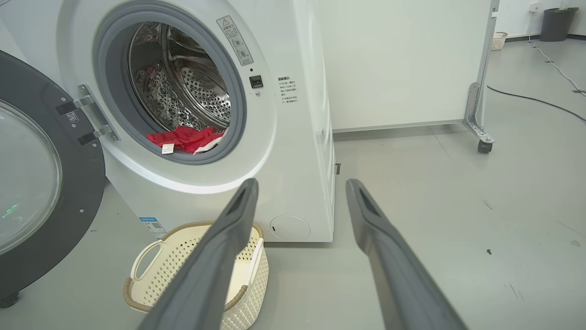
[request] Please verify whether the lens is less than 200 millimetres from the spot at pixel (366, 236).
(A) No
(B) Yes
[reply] B
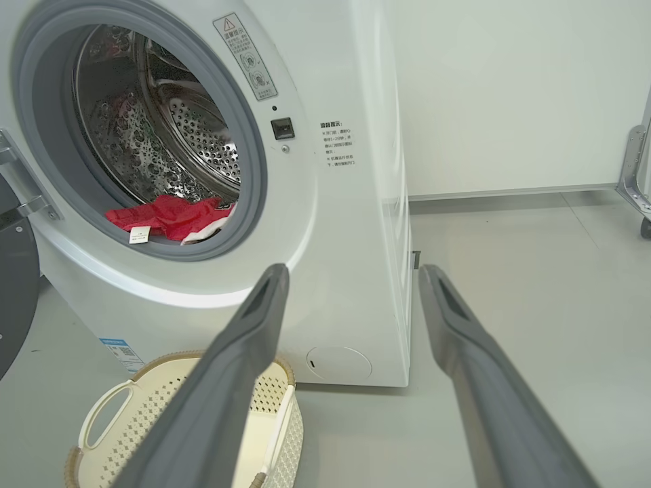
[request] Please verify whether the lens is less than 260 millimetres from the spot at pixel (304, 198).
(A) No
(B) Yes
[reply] A
